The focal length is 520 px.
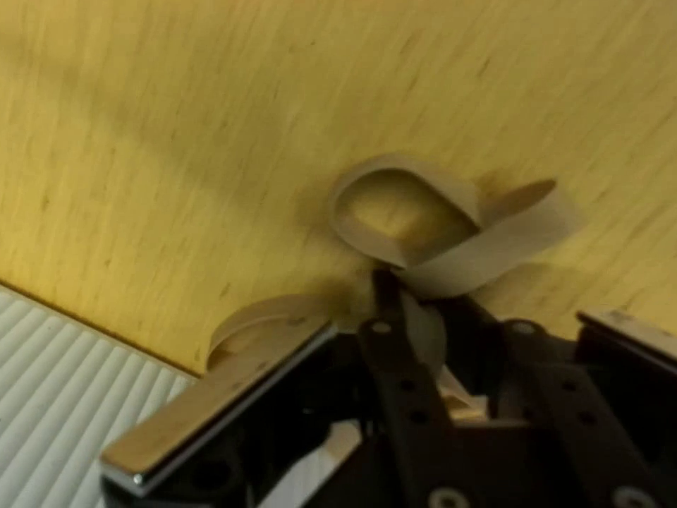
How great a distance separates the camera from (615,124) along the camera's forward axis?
137 mm

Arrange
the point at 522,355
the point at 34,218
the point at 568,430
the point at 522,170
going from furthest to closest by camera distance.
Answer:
1. the point at 34,218
2. the point at 522,170
3. the point at 522,355
4. the point at 568,430

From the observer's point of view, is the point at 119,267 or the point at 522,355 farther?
the point at 119,267

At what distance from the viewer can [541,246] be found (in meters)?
0.146

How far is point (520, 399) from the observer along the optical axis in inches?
4.04

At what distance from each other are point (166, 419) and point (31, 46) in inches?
4.45

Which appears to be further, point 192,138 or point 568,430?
point 192,138

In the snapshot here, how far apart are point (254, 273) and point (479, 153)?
0.080 metres

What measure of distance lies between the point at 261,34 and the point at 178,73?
2.6cm

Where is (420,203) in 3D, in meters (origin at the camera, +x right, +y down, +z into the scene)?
(0.024, -0.015, 0.154)

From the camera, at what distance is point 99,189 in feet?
0.530

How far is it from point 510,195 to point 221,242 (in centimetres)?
9.0

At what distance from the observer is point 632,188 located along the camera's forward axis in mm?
145

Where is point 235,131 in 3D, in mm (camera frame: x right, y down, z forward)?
(-30, -35, 148)

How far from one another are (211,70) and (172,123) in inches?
0.79

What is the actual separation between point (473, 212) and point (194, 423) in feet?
0.310

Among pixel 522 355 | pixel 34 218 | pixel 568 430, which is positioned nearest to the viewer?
pixel 568 430

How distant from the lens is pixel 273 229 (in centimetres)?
16.3

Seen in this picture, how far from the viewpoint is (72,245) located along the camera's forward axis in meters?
0.173

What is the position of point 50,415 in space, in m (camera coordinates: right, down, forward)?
(-0.086, 0.048, 0.154)

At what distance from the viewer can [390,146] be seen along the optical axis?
5.75 inches

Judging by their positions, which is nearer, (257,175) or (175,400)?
(175,400)

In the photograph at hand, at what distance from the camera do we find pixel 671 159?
141mm
